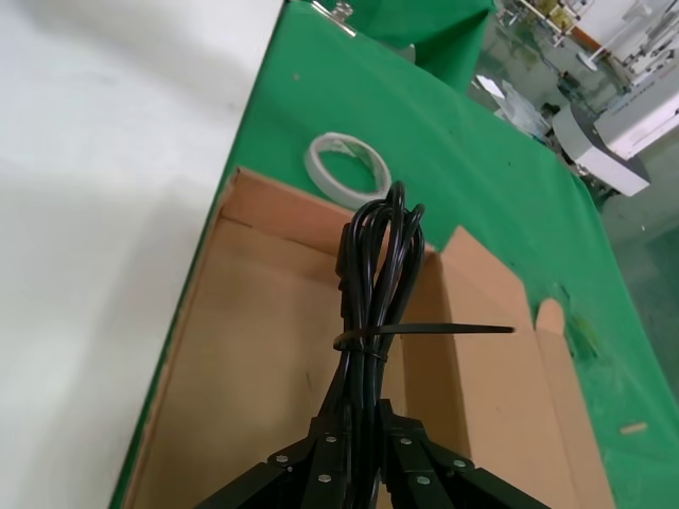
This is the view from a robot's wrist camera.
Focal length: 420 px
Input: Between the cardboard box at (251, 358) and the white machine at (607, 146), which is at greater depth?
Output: white machine
